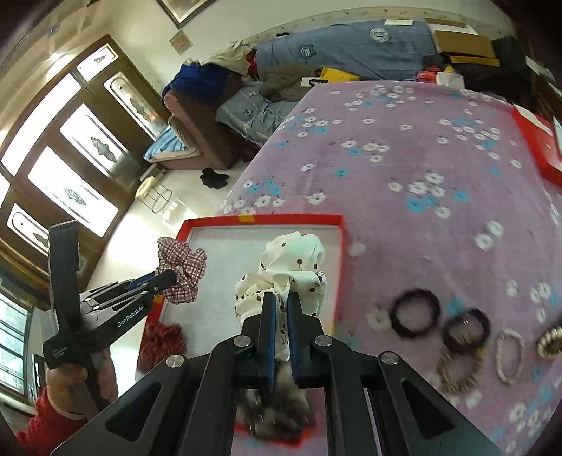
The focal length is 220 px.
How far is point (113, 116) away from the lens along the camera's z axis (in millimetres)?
2093

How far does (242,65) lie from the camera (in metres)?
1.39

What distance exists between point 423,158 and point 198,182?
2139mm

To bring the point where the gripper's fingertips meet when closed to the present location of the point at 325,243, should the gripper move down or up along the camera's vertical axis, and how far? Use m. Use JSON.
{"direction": "up", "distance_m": 0.035}

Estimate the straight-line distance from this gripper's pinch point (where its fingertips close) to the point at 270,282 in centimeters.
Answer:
1.3

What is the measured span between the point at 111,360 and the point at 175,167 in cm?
275.6

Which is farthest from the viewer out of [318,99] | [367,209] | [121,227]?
[121,227]

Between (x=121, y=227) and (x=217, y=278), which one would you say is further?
(x=121, y=227)

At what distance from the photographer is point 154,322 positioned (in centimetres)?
27.8

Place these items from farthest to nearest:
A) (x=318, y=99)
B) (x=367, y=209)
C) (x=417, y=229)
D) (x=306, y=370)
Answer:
(x=318, y=99)
(x=367, y=209)
(x=417, y=229)
(x=306, y=370)

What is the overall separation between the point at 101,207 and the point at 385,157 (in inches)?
138.69

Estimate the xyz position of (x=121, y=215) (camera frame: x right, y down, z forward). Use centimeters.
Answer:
(-243.4, -41.2, 271.0)

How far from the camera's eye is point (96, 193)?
227.3cm

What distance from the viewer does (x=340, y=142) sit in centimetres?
35.5

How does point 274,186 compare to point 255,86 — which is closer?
point 274,186

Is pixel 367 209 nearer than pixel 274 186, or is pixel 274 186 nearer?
pixel 367 209

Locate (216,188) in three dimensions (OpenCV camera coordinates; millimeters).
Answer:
(-545, -480, 1849)

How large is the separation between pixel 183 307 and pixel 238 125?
1493 millimetres

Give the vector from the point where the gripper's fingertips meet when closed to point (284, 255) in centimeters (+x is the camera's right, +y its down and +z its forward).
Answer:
(0.3, -2.8, 0.9)

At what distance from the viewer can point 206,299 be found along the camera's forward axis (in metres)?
0.28

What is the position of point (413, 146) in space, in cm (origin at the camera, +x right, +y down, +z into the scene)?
(23.0, -16.2, 28.5)

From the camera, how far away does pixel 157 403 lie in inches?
1.60

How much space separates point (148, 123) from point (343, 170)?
3662mm

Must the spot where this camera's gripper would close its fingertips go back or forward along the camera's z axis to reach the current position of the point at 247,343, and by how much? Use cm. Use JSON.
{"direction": "back", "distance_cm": 5.8}

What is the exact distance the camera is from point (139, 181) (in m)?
2.83

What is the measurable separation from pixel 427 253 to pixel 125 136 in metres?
3.68

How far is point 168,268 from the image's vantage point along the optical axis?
0.778 feet
